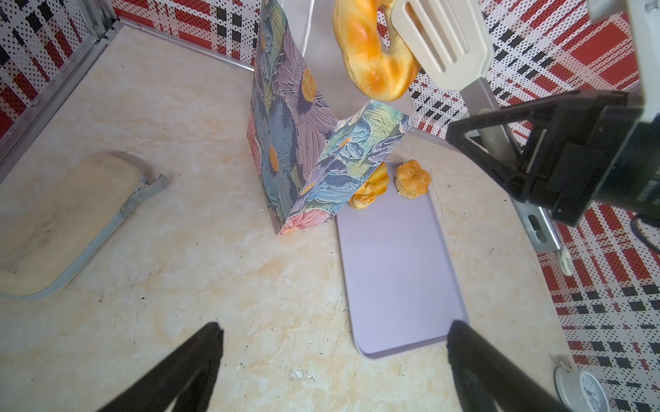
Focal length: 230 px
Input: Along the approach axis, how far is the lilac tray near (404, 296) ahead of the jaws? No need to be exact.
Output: ~27 centimeters
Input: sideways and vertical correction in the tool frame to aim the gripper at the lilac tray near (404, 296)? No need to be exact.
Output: 14 centimeters to the right, then 27 centimeters down
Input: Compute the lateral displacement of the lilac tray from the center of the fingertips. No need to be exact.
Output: 14 centimeters to the right
